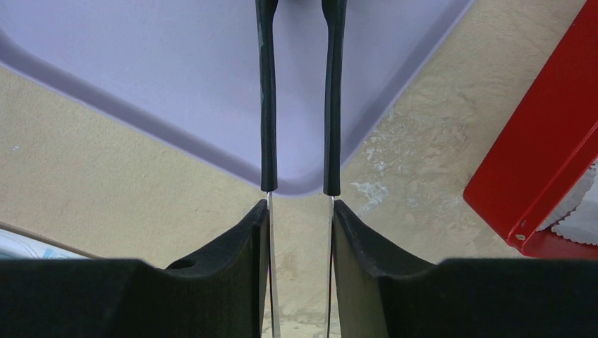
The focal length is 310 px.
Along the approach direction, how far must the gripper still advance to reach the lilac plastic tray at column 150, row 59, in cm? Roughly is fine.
8
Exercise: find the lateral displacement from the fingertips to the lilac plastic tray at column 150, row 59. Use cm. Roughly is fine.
left 9
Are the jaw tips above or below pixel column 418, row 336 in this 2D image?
above
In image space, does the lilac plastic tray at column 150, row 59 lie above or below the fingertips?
above
